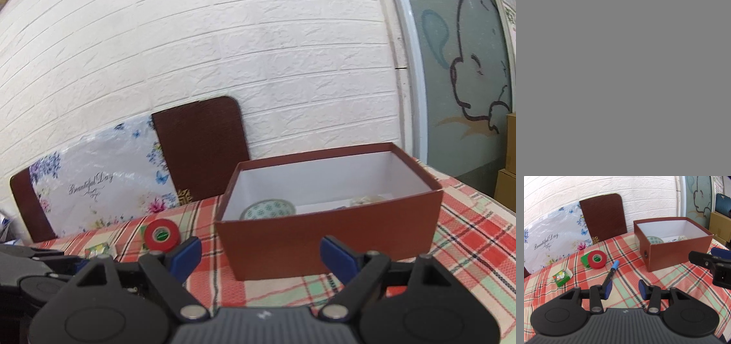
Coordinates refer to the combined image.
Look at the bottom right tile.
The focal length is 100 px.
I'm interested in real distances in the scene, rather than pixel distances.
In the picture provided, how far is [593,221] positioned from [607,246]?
140 millimetres

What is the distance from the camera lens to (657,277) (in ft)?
0.857

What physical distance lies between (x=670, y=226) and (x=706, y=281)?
27.5 centimetres

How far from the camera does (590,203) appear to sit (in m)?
0.366

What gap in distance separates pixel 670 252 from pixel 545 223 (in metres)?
0.513

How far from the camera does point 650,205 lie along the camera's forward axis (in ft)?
1.679

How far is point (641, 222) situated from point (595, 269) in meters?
0.242

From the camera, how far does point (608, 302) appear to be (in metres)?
0.223

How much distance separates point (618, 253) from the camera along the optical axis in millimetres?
373

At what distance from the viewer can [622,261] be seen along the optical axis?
33.5 centimetres

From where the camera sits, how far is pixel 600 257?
337 mm

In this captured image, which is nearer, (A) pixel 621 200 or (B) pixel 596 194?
(B) pixel 596 194

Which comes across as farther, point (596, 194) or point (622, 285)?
point (596, 194)

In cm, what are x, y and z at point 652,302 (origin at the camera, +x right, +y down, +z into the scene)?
(2.2, 3.3, 6.8)

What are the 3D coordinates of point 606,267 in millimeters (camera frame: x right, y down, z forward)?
(-64, 27, 330)

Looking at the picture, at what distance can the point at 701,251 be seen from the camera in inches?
10.45

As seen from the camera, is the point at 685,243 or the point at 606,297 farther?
the point at 685,243
